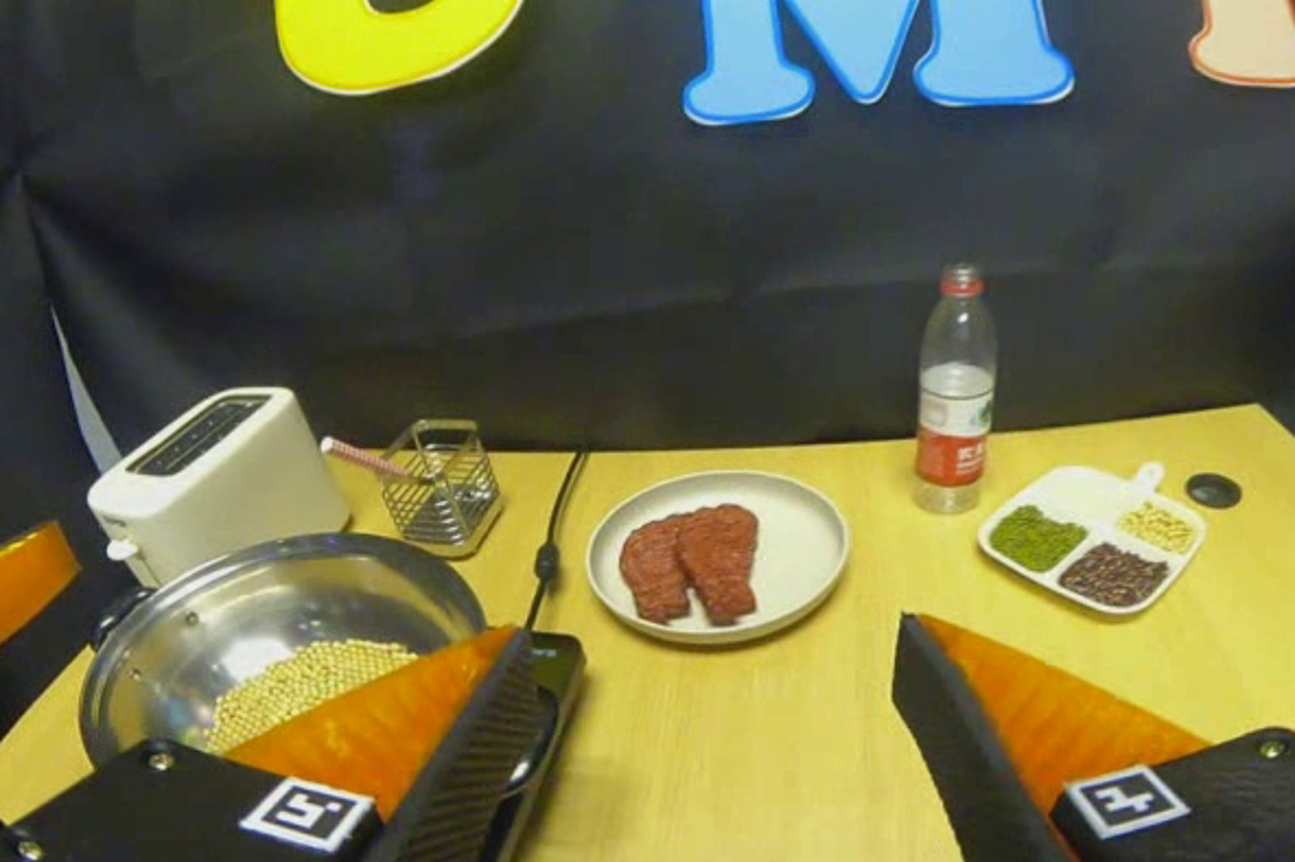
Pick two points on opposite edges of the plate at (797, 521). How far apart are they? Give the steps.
True size ≈ 20.2 cm
Edges: (587, 557), (845, 557)
Size in the image = 845 − 587 = 258 px
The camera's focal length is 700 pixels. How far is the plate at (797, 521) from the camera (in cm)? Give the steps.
Depth = focal length × true size ÷ size in the image = 700 × 20.2 ÷ 258 = 54.8 cm
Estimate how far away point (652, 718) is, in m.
0.393
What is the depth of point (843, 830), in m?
0.291
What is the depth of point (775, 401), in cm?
67.7
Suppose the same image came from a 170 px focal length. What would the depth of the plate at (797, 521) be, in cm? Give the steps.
Depth = focal length × true size ÷ size in the image = 170 × 20.2 ÷ 258 = 13.3 cm
